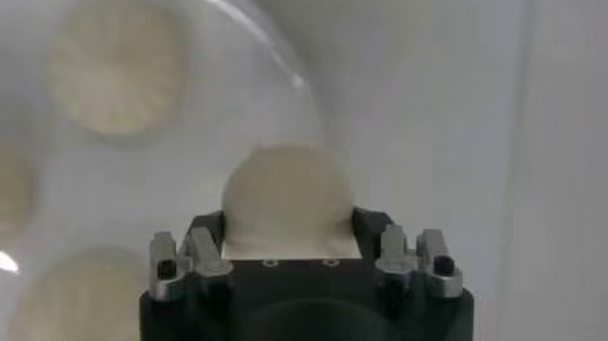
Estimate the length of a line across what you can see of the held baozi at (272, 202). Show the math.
True size ≈ 6.9 cm
Edges: (223, 203), (352, 201)
Apparent size = sqrt((352 - 223)^2 + (203 - 201)^2) = 129 px
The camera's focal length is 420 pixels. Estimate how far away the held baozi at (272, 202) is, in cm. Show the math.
Depth = focal length * true size / apparent size = 420 * 6.9 / 129 = 22.5 cm
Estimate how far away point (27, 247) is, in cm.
25.3
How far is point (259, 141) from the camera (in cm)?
29.0
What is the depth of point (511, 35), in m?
0.382
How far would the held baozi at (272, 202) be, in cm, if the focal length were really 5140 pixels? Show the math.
Depth = focal length * true size / apparent size = 5140 * 6.9 / 129 = 274.9 cm
